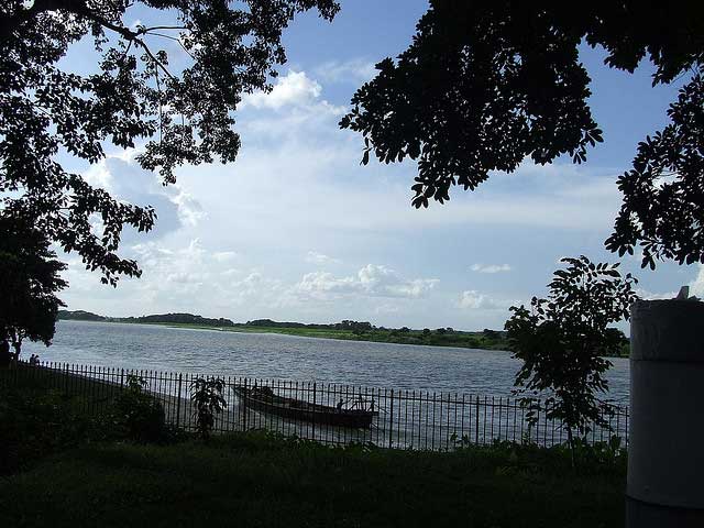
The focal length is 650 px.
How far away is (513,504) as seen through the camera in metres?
8.31

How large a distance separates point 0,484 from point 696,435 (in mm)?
8698

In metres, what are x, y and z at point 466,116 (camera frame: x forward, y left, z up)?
(8.02, -1.42, 1.83)

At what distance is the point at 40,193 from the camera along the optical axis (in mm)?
10938

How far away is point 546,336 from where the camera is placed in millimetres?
11148

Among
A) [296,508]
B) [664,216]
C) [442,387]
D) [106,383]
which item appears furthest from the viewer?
[442,387]

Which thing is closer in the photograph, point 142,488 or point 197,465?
point 142,488

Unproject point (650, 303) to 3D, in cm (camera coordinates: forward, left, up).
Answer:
(246, -113, -15)

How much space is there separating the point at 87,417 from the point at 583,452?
9846mm

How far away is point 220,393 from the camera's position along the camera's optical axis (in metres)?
14.5

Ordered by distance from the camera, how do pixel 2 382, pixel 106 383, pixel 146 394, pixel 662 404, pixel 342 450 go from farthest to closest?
pixel 106 383 → pixel 2 382 → pixel 146 394 → pixel 342 450 → pixel 662 404

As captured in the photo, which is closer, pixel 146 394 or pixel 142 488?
pixel 142 488

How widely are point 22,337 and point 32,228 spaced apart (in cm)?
3009

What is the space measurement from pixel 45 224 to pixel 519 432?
21.5m

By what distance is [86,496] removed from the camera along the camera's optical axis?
25.7 feet

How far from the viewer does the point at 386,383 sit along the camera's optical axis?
195ft

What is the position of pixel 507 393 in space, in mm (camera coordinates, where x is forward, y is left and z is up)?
(55562, -13315, -11057)

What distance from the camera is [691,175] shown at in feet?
32.2

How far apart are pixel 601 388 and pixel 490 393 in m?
46.0

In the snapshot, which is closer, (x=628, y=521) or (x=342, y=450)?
(x=628, y=521)

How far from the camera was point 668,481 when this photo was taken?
2.37 m

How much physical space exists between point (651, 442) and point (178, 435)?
12.5 metres

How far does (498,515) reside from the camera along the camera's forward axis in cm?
768
